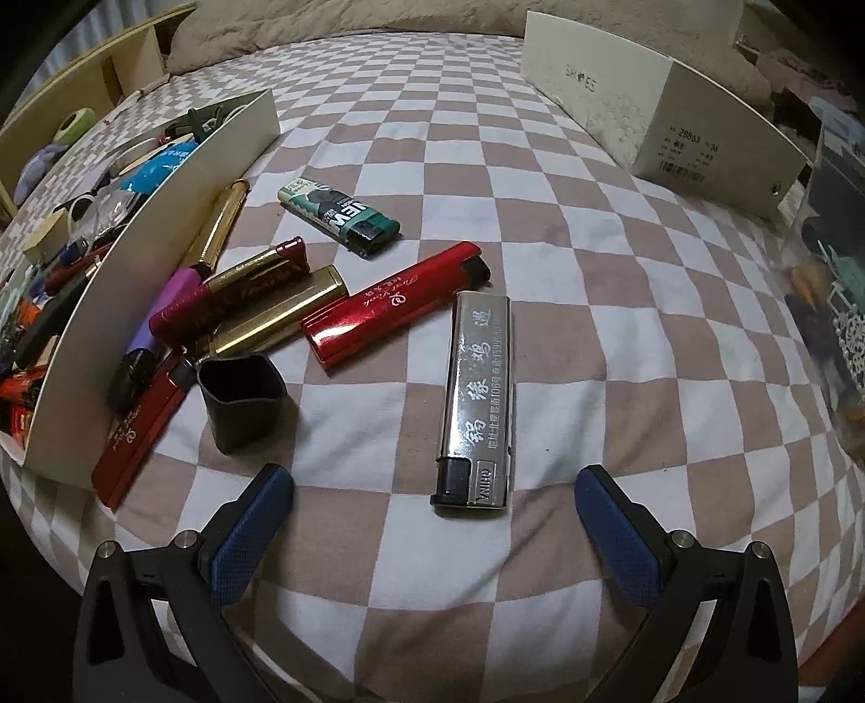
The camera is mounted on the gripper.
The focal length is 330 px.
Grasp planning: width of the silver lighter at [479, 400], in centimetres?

about 2.1 cm

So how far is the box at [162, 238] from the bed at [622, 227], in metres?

about 0.264 m

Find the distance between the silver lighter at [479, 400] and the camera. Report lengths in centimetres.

about 10.5 cm

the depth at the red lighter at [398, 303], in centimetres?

about 12.3 cm

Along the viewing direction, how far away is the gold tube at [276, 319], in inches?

about 4.7 in

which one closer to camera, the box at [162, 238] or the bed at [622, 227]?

the box

